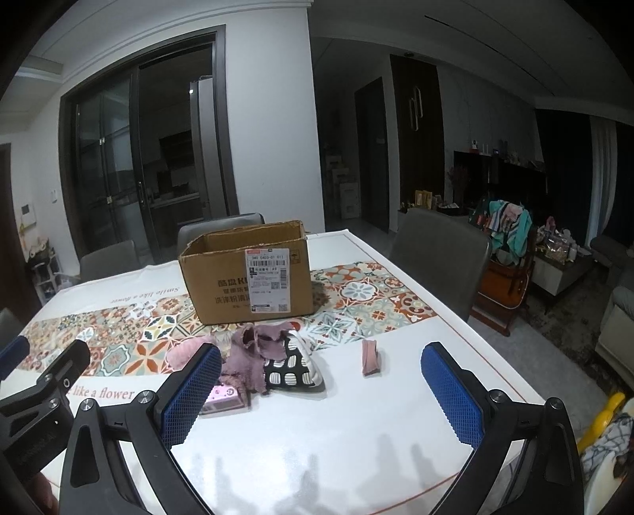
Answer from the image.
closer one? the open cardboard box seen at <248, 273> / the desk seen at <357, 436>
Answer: The desk.
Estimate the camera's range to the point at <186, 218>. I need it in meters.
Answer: Approximately 3.156 m.
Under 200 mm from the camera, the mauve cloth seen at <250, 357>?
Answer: No.
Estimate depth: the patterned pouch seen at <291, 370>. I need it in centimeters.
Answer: Approximately 29.0 cm.
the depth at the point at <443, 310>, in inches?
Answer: Approximately 16.6 in.
